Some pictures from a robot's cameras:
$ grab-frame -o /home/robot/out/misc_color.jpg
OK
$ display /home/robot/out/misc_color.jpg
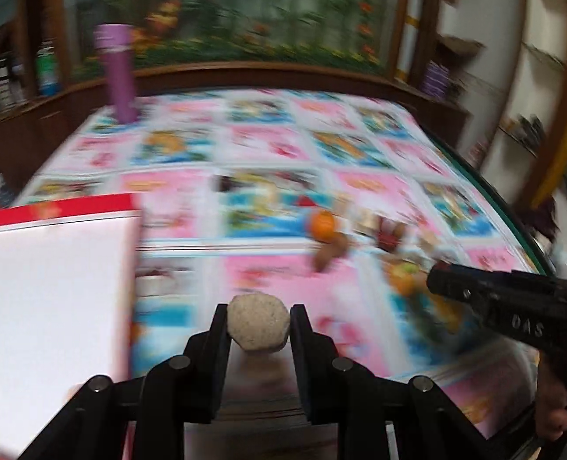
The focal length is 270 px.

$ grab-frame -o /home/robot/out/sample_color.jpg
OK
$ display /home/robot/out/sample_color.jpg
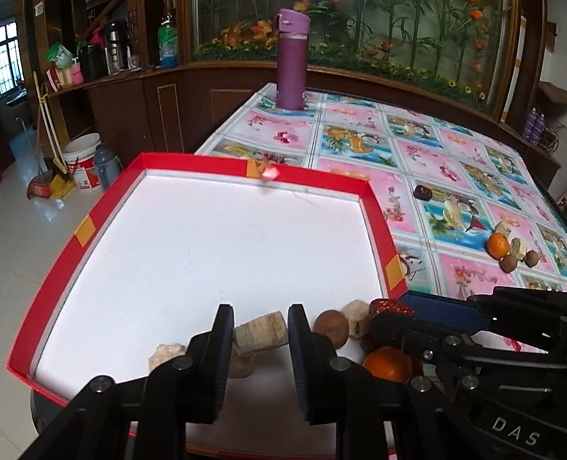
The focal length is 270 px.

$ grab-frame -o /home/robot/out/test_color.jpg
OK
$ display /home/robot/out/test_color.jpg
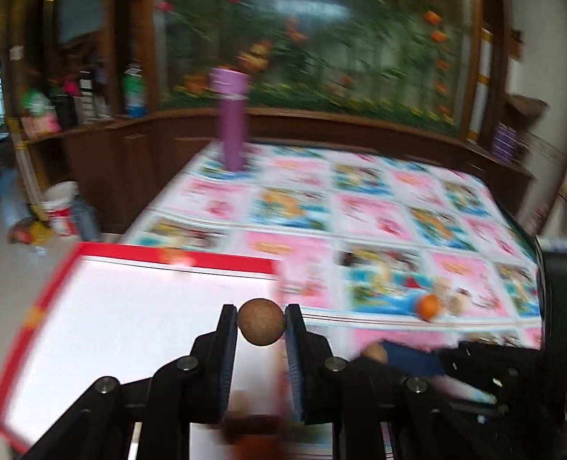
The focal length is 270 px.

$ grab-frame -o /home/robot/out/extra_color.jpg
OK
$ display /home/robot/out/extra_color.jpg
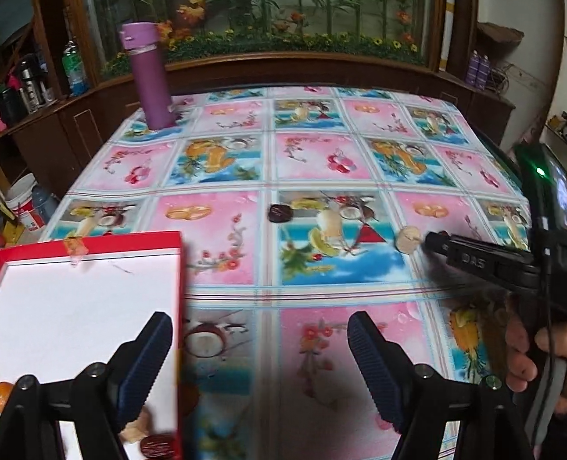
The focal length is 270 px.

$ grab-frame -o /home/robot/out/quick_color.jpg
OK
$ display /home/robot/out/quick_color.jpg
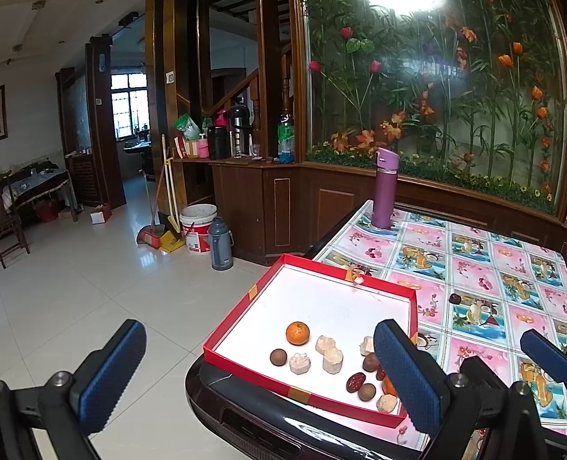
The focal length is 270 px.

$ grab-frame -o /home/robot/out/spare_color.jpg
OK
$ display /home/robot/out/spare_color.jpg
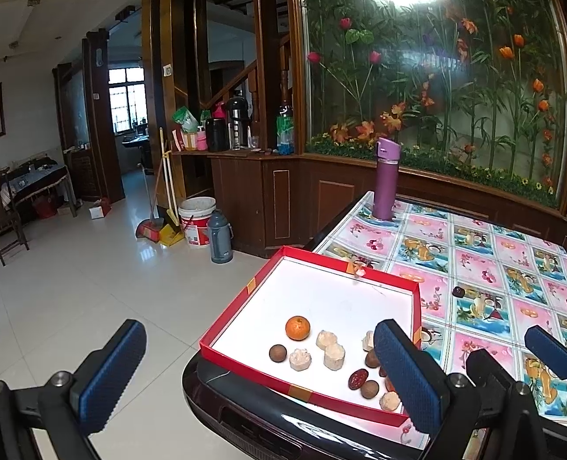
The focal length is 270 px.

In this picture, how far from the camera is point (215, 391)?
0.270 m
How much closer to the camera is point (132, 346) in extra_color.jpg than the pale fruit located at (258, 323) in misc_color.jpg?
0.028 m
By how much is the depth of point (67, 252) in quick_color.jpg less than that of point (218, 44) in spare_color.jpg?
2.502 m
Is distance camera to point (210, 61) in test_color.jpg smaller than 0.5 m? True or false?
false
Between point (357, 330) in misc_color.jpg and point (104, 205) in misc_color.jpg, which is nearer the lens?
point (357, 330) in misc_color.jpg
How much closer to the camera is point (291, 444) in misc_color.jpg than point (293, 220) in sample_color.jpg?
0.132 m
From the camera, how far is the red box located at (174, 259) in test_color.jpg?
0.287 m
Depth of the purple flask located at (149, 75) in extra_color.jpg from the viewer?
0.376 m
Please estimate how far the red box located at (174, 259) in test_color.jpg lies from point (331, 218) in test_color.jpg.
0.257 m
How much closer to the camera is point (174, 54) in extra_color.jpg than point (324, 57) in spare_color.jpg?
0.374 m
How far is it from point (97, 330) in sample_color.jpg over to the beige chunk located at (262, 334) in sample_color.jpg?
0.131 m
